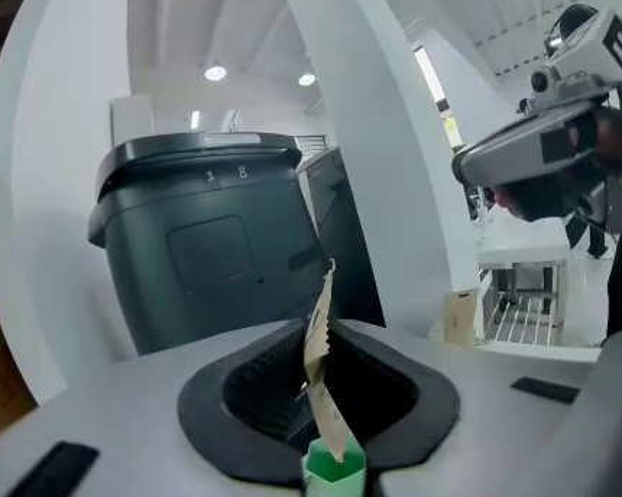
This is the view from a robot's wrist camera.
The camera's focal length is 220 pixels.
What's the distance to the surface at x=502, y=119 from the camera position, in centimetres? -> 297.0 centimetres
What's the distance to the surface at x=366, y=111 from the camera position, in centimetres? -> 46.3 centimetres
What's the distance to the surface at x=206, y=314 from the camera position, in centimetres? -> 40.3 centimetres
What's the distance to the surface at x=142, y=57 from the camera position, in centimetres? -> 276.4 centimetres
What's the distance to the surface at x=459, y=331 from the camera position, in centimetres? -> 27.0 centimetres
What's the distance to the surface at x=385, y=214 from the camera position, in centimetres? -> 54.3 centimetres
